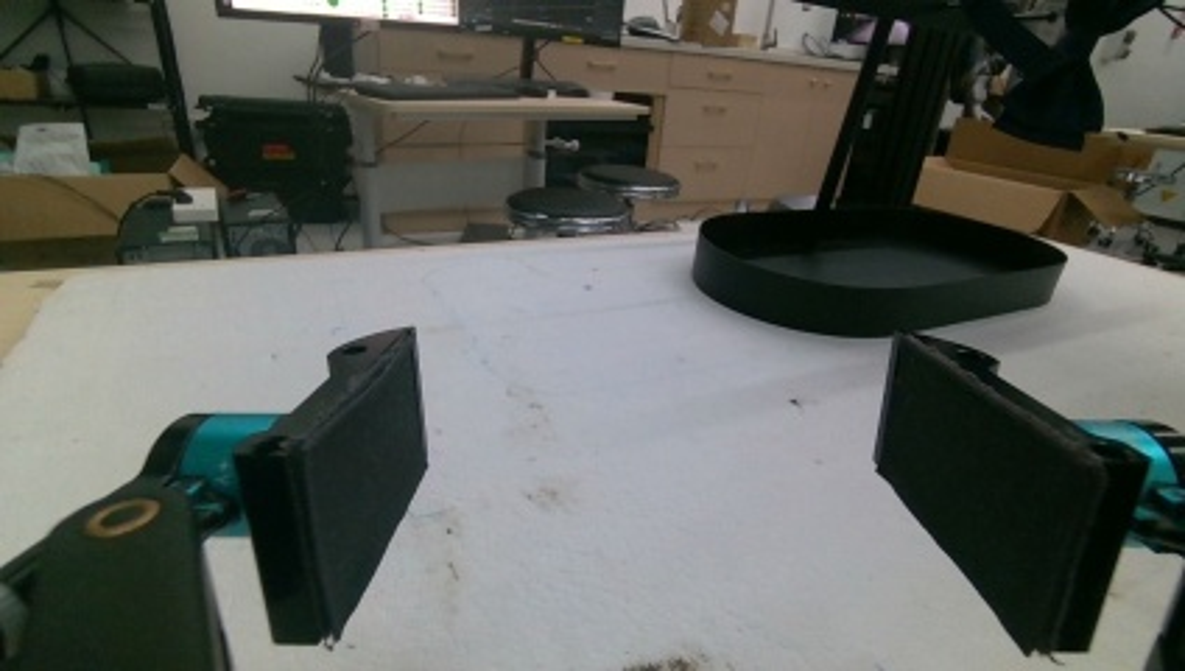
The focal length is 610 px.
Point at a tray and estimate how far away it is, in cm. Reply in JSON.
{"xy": [758, 269], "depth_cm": 35.8}
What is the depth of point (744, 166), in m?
2.762
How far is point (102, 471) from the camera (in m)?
0.200
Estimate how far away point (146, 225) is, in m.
1.433
